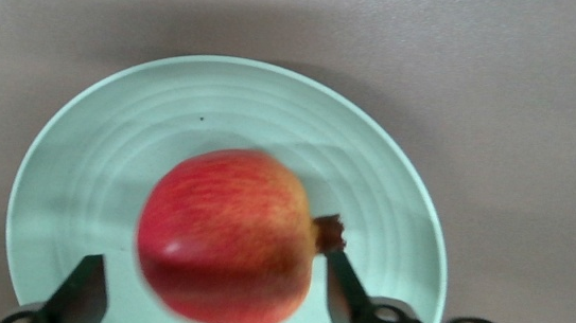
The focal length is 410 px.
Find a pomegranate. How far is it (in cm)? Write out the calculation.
Location: (226, 236)
Edge pixels: (155, 188), (307, 292)
Span in pixels = √((307 − 155)² + (292 − 188)²) = 184 px
True span ≈ 7.4 cm
Depth = focal length × true span / span in pixels = 410 × 7.4 / 184 = 16.5 cm
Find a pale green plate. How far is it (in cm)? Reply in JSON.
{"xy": [93, 146], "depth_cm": 21.6}
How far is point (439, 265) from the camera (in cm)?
18.9
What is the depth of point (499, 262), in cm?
21.1
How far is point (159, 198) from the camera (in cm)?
16.2
